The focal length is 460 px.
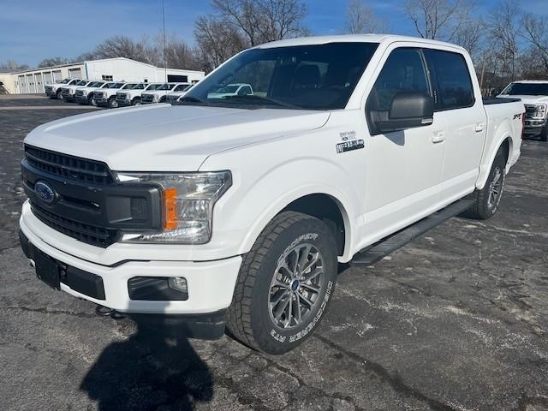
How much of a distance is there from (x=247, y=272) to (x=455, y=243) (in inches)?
129

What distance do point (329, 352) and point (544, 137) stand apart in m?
14.9

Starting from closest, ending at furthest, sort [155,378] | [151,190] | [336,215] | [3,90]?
[151,190] < [155,378] < [336,215] < [3,90]

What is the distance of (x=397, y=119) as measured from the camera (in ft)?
10.0

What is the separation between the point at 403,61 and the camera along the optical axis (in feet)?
12.2

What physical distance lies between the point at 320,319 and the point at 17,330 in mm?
2025

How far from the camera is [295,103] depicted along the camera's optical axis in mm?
3301

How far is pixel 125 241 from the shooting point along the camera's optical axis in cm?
223

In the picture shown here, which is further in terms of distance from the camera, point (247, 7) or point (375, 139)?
point (247, 7)

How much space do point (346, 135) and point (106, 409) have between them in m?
2.07

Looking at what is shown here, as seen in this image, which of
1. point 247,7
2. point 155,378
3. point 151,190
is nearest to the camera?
point 151,190

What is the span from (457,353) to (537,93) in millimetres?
14971

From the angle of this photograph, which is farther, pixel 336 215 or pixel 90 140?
pixel 336 215

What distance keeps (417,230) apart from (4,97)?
5359 centimetres

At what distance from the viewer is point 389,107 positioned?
3.22m

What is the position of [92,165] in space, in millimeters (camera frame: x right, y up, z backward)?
(-899, 197, -2275)

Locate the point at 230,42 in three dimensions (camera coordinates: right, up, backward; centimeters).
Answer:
(-521, 1967, -5550)

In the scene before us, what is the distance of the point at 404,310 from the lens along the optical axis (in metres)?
3.42

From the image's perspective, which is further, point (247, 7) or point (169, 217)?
point (247, 7)

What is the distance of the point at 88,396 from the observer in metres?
2.45

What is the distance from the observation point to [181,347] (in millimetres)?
2926

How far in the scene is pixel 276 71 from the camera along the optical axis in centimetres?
383

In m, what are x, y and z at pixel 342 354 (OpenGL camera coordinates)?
(0.43, -0.92, -2.84)
